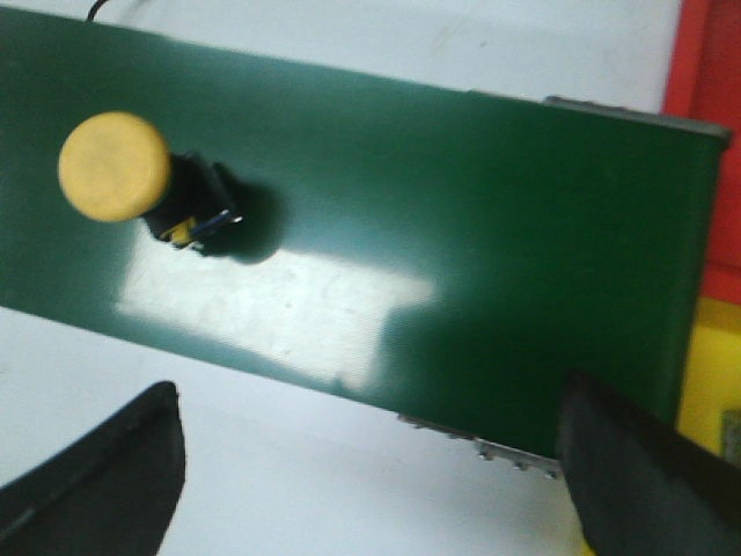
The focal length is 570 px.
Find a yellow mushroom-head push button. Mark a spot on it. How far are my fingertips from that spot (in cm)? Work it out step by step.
Where the fingertips would meet: pixel (378, 420), depth ≈ 11.7 cm
Yellow mushroom-head push button: pixel (119, 173), depth ≈ 18.4 cm
Forward = object depth - fingertip depth = 18.4 - 11.7 = 6.7 cm
Right of the fingertips ≈ -8.3 cm
Down from the fingertips ≈ -6.2 cm
Distance = √(forward² + right² + down²) = √(6.7² + (-8.3)² + (-6.2)²) = 12.3 cm
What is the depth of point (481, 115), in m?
0.251
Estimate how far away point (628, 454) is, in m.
0.089
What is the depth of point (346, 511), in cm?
30.6
